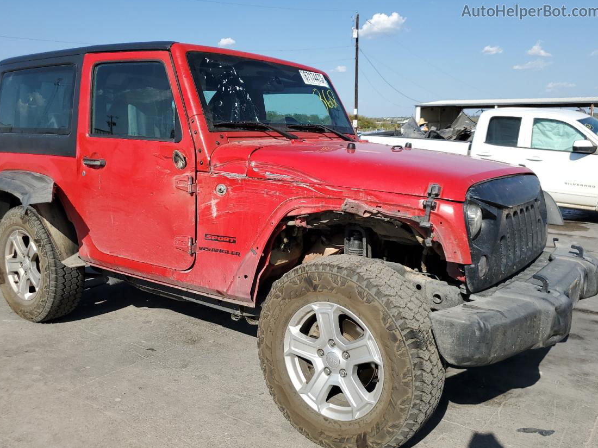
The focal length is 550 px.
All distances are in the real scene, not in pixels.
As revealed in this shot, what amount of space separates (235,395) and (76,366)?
1.18 m

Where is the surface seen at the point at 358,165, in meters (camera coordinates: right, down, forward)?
(0.31, -0.31, 2.88)

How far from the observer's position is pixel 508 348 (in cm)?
253

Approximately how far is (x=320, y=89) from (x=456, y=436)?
9.04ft

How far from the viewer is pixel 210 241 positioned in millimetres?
3288

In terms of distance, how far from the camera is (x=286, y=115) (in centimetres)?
399

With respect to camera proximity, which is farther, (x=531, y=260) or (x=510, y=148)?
(x=510, y=148)

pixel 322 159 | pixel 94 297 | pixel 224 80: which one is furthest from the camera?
pixel 94 297

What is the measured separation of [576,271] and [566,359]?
3.17 feet

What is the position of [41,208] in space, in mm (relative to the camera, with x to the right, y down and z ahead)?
(-1971, -117, 4179)

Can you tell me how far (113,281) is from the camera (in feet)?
15.1

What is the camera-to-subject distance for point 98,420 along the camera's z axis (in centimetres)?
300

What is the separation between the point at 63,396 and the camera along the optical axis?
327 cm

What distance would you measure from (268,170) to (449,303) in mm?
1180

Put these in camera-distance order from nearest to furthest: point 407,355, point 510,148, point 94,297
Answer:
1. point 407,355
2. point 94,297
3. point 510,148

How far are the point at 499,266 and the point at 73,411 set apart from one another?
8.16 feet

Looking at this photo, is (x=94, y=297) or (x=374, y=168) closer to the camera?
(x=374, y=168)

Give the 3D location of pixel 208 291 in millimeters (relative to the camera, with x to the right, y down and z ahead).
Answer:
(-556, 417, 3363)

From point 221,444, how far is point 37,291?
2.36 metres

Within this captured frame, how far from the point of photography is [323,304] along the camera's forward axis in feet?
8.92

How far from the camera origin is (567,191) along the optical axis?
30.6 feet

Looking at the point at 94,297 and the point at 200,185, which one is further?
the point at 94,297

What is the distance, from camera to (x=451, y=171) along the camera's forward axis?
2.81 m
